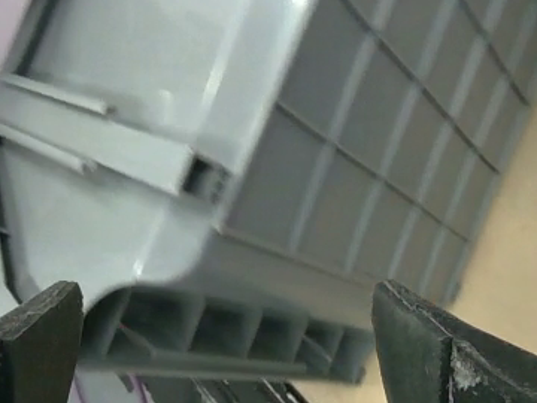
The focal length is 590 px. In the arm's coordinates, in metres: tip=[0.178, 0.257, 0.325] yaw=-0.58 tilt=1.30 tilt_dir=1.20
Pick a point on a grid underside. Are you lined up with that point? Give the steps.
Grid underside: at (424, 57)
Going straight down, the gripper lands at: (517, 377)
Gap right in the image ≈ 0.018 m (measured parallel to the ground, though from here the point appears left of the landing spot)
Gap up in the image ≈ 0.143 m
Image right, in the arm's axes = (cos(yaw), sin(yaw)) = (cos(-0.58), sin(-0.58)) = (0.836, -0.548)
Image up, in the arm's axes = (-sin(yaw), cos(yaw)) = (0.548, 0.836)
Move = gap right × image right + gap up × image up = 0.018 × (0.836, -0.548) + 0.143 × (0.548, 0.836) = (0.093, 0.110) m
New position = tip + move = (0.178, 0.257) + (0.093, 0.110) = (0.271, 0.367) m
Distance to move = √(0.093² + 0.110²) = 0.144 m
Lined up (within 0.02 m)? 0.144 ≥ 0.02, so no
